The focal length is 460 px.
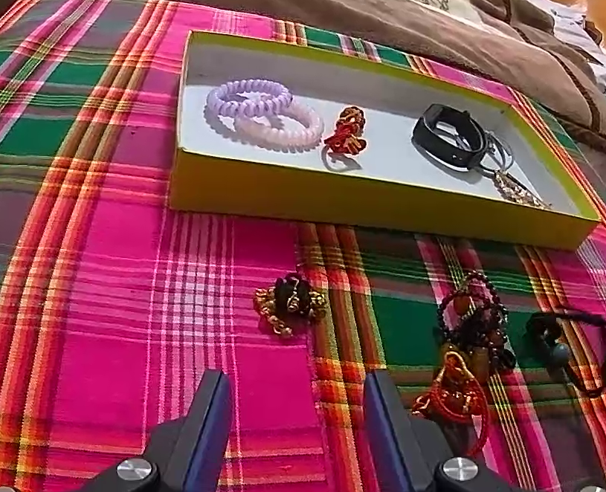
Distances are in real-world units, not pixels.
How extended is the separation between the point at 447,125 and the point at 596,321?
7.75 inches

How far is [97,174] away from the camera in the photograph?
0.211m

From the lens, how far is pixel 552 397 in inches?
7.70

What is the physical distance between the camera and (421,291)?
0.219m

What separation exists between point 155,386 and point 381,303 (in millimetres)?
107

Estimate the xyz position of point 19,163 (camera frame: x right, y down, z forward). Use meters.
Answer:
(-0.145, -0.043, 0.199)

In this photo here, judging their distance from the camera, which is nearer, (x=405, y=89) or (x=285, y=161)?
(x=285, y=161)

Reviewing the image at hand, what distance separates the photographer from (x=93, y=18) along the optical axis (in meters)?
0.334

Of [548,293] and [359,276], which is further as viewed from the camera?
[548,293]

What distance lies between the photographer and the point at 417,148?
1.027 feet

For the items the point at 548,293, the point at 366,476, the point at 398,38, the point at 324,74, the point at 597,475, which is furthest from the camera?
the point at 398,38

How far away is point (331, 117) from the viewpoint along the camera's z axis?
309 millimetres

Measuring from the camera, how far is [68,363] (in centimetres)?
14.4

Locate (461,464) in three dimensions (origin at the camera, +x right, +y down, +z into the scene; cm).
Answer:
(3.1, 4.2, 7.7)

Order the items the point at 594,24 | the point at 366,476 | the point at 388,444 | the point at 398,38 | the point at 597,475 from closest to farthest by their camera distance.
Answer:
the point at 388,444 → the point at 366,476 → the point at 597,475 → the point at 398,38 → the point at 594,24

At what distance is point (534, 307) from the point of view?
23.8cm

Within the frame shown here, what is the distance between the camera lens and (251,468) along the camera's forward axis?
13.9 centimetres

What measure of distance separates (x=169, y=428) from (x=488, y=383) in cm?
15.4

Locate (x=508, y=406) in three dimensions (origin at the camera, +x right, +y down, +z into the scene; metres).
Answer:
(0.095, 0.073, 0.186)

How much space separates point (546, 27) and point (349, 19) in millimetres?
966

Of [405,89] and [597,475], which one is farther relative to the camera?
[405,89]

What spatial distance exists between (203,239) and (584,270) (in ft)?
0.846

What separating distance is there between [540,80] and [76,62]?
0.902 metres
